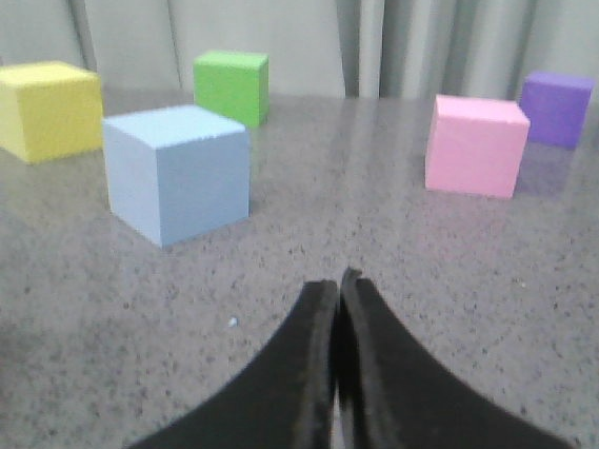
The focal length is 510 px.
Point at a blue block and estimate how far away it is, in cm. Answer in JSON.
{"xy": [176, 159], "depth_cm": 27.1}
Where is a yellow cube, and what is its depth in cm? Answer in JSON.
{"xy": [50, 100], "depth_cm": 37.4}
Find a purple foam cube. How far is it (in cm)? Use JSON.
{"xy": [555, 100], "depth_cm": 49.1}
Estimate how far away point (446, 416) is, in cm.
6.5
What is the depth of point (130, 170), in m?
0.286
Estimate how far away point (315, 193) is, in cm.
36.7
